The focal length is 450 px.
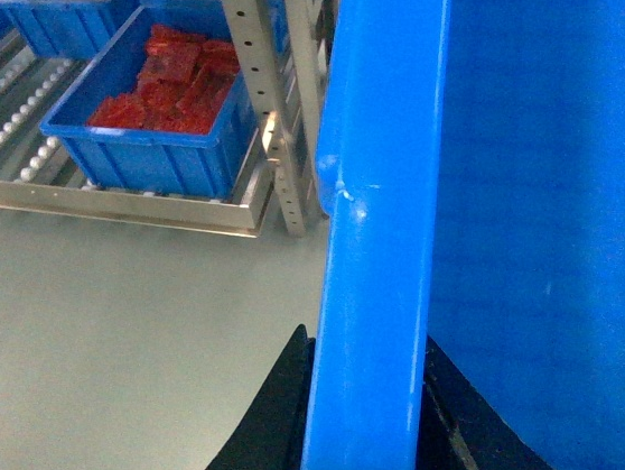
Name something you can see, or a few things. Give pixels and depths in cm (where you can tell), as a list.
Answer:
- shallow blue tray [151,143]: 88.2 cm
- grey floor [101,342]
- box [374,243]: 6.9 cm

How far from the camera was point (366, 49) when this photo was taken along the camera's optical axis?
7.5cm

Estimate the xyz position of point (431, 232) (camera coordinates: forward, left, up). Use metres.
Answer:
(0.069, -0.018, 0.000)

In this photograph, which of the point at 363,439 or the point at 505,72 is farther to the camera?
the point at 505,72

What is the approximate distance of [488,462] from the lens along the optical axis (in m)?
0.061

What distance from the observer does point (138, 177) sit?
3.237 feet

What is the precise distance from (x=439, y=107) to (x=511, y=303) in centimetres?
16.3

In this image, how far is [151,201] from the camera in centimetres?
99.7

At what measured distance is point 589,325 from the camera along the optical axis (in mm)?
204

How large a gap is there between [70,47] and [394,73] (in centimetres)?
150.8

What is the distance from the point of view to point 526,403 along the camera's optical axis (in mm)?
196

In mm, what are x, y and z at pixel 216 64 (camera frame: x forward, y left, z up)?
(1093, 230, 410)

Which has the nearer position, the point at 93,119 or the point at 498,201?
the point at 498,201

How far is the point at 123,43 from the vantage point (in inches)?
42.31

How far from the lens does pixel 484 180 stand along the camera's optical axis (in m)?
0.225

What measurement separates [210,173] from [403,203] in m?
0.893

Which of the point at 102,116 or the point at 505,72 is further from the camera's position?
the point at 102,116
